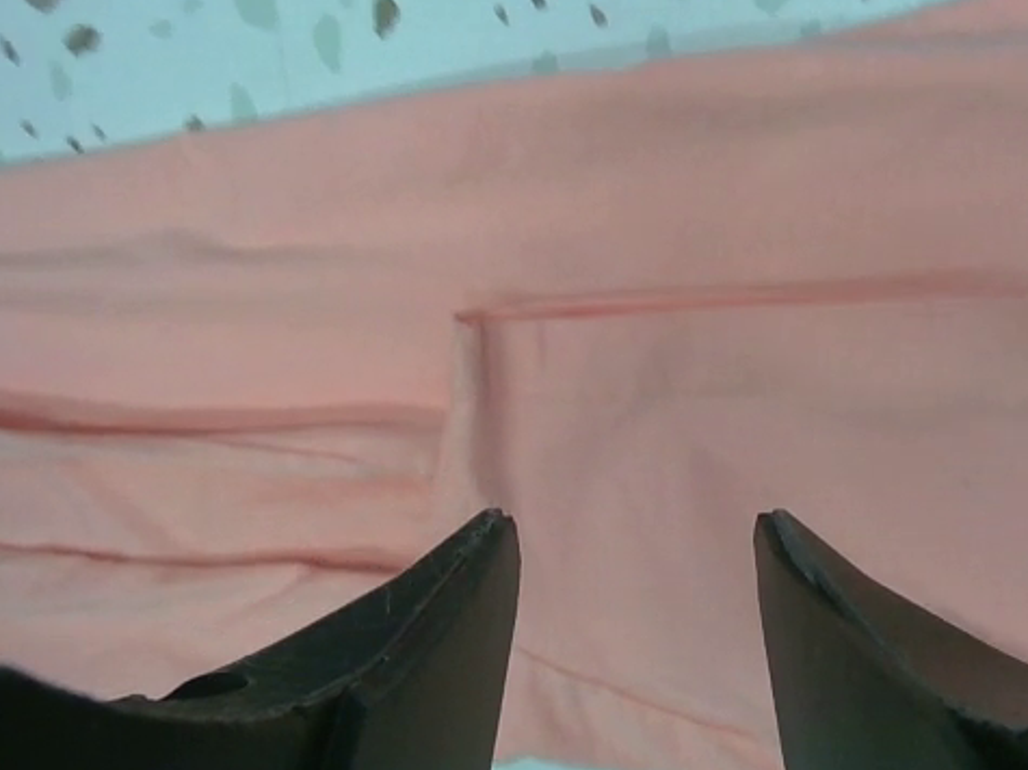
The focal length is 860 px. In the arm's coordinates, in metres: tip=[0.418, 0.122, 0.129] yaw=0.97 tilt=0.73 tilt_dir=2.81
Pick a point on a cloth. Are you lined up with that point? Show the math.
Cloth: at (886, 282)
Spot straight below the gripper: (727, 414)
Offset right in the picture ≈ 0.046 m
Offset up in the picture ≈ 0.041 m
Picture right, in the arm's axes = (cos(yaw), sin(yaw)) = (cos(0.97), sin(0.97)) = (0.565, 0.825)
Picture up, in the arm's axes = (-sin(yaw), cos(yaw)) = (-0.825, 0.565)
Move = offset right * picture right + offset up * picture up = 0.046 * (0.565, 0.825) + 0.041 * (-0.825, 0.565) = (-0.008, 0.061) m
New position = tip + move = (0.418, 0.122) + (-0.008, 0.061) = (0.410, 0.183) m
Length of the move = sqrt((-0.008)^2 + 0.061^2) = 0.062 m
Lined up (within 0.02 m)? 0.062 >= 0.02, so no
